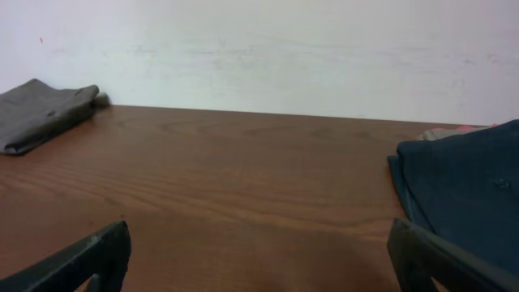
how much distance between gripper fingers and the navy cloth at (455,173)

37.5 centimetres

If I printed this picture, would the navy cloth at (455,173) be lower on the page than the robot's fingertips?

no

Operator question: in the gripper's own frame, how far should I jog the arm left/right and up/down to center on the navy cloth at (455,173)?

right by 26.8 centimetres; down by 11.1 centimetres

